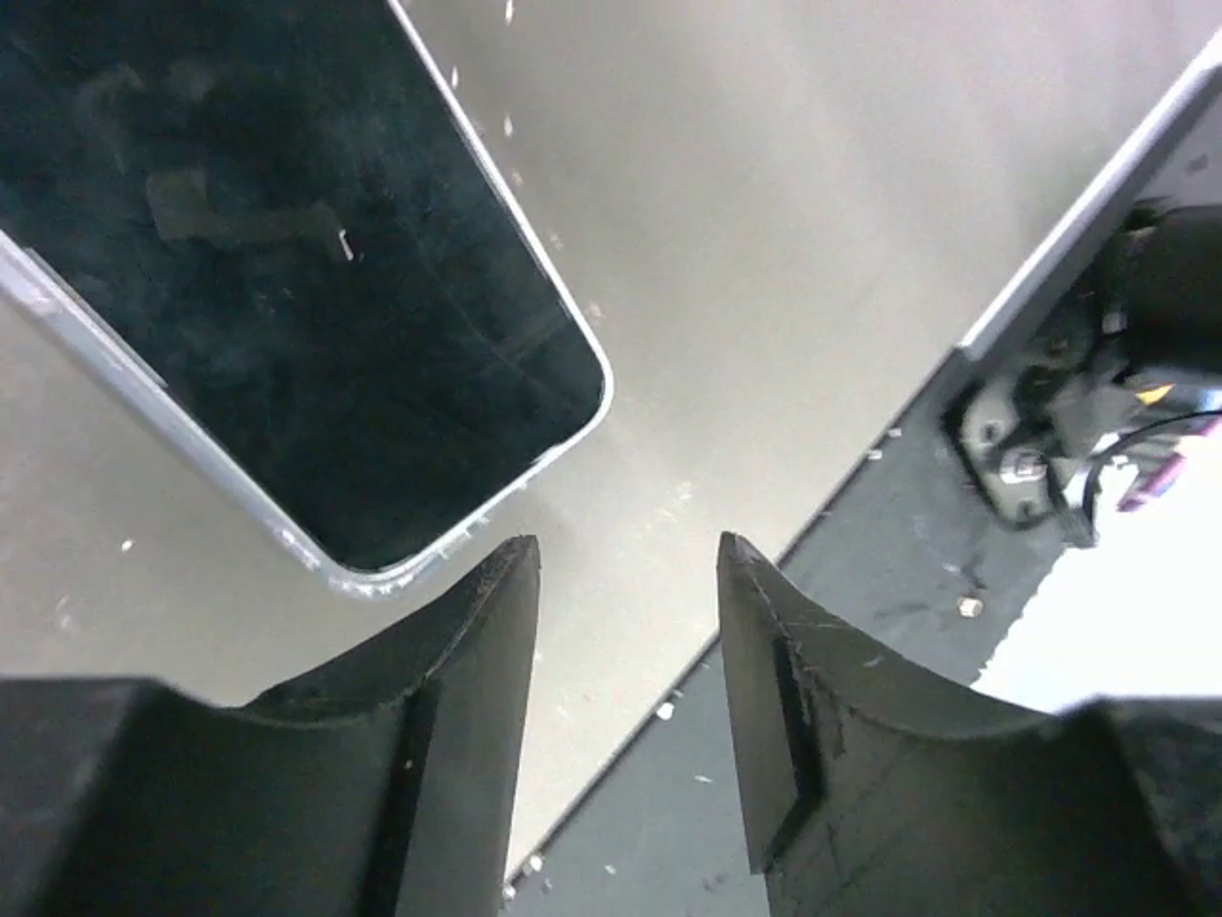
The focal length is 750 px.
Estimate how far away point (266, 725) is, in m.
0.04
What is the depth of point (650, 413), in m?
0.19
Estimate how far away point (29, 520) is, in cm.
13.0
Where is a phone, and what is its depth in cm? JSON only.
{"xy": [260, 218], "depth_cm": 12.6}
